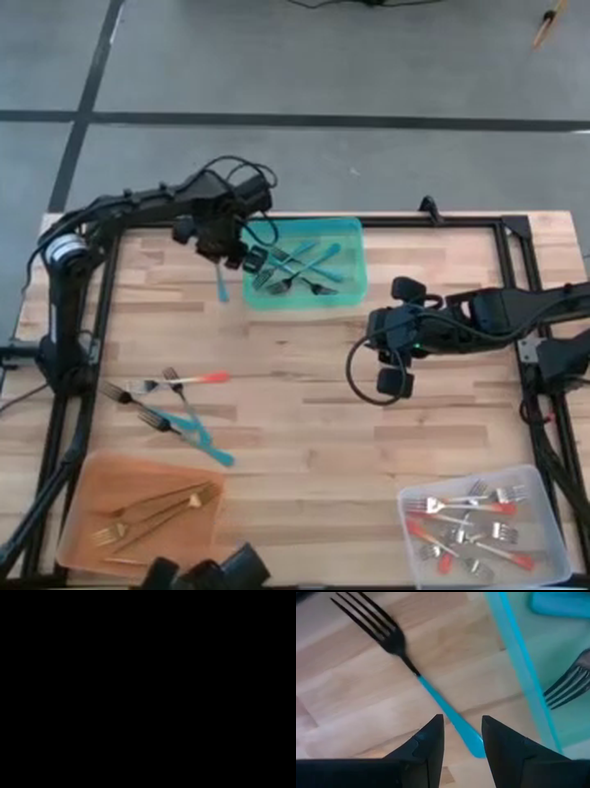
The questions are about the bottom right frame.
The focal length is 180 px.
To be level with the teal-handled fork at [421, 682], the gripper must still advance 4.4 centimetres.
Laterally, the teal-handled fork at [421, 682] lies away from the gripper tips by 3.2 centimetres left.
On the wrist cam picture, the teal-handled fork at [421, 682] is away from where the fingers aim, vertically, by 1.3 centimetres up.
